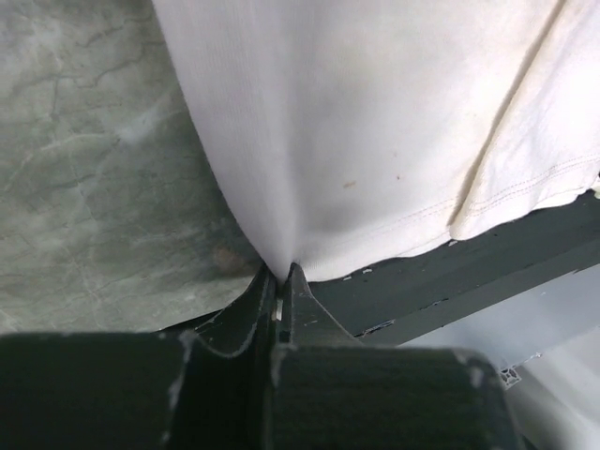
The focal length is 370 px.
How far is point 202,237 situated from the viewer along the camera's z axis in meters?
0.124

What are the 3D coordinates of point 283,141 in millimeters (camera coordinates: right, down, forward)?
(-4, -25, 106)

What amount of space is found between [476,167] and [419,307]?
122mm

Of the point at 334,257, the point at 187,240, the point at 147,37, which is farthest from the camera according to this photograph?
the point at 334,257

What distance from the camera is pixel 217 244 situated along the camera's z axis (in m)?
0.129

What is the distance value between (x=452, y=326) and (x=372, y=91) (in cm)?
25.7

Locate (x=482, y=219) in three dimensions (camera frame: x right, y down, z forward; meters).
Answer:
(0.084, -0.003, 0.168)

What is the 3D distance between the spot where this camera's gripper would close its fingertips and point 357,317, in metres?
0.083

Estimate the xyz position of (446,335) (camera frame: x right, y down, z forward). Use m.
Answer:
(0.128, 0.093, 0.316)

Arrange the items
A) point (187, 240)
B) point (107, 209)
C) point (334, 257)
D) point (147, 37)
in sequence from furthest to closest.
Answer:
point (334, 257), point (187, 240), point (107, 209), point (147, 37)

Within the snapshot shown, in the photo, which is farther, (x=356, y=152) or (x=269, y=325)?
(x=356, y=152)

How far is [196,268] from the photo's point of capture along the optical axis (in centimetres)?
13.4

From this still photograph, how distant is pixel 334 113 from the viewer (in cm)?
10.6

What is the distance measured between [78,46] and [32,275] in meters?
0.071

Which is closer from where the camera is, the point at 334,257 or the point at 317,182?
the point at 317,182

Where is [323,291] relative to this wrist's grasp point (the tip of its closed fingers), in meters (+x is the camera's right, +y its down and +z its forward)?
(0.018, 0.013, 0.030)

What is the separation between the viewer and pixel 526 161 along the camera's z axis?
0.152m

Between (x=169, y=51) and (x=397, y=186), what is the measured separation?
9.1 cm

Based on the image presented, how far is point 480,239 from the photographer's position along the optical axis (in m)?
0.206

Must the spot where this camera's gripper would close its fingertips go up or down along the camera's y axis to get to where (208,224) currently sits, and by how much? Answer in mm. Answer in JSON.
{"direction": "up", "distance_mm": 19}

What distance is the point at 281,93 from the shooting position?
0.313 feet

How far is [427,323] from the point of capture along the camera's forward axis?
10.67 inches

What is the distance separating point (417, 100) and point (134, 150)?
0.084m

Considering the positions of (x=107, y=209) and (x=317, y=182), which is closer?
(x=107, y=209)

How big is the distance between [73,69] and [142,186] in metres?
0.033

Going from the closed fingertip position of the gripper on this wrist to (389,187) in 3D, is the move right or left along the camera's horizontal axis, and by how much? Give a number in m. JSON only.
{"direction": "right", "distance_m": 0.040}

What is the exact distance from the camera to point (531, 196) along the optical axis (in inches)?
6.68
